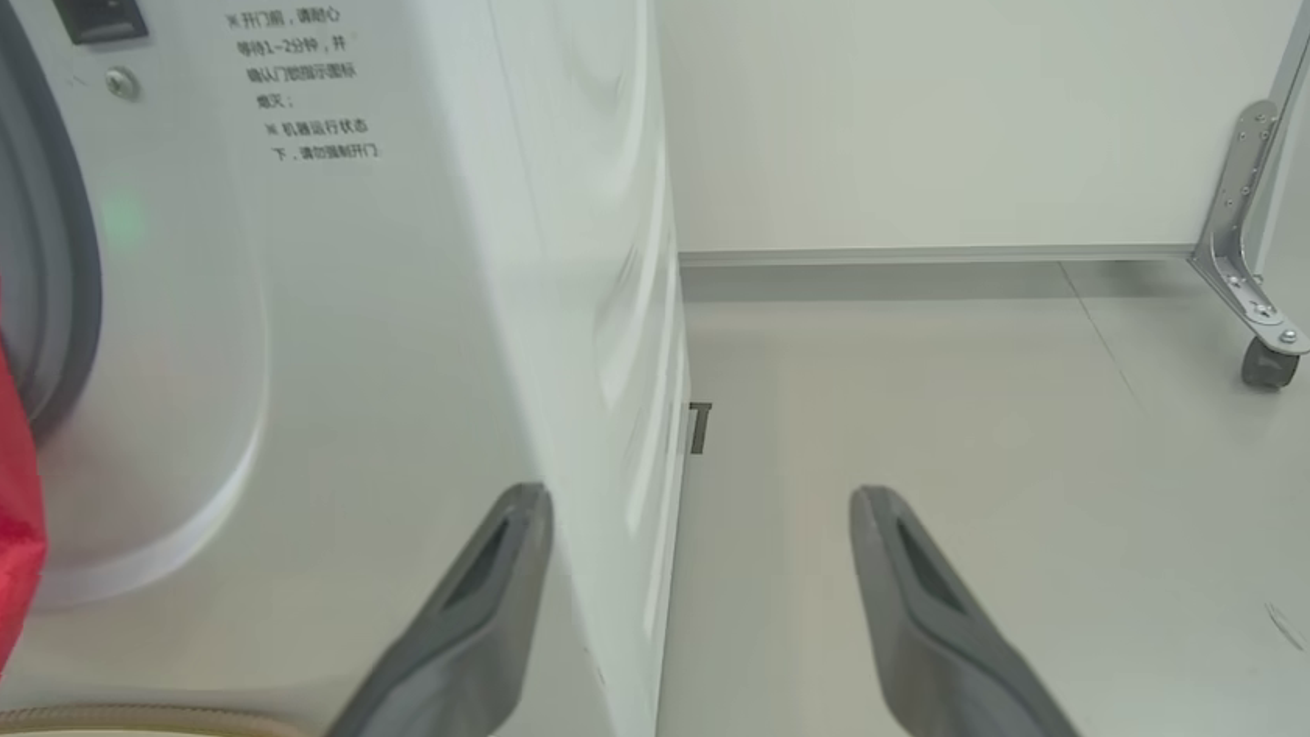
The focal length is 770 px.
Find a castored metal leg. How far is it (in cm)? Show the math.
Pixel: (1276, 349)
Edge pixels: (1229, 146), (1263, 385)
Size in pixels = √((1263 - 1229)² + (385 - 146)²) = 241 px
Real size ≈ 24.0 cm
Depth = focal length · real size / size in pixels = 770 · 24.0 / 241 = 76.7 cm
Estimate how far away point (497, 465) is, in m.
0.267
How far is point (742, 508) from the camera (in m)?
0.658
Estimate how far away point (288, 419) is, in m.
0.259
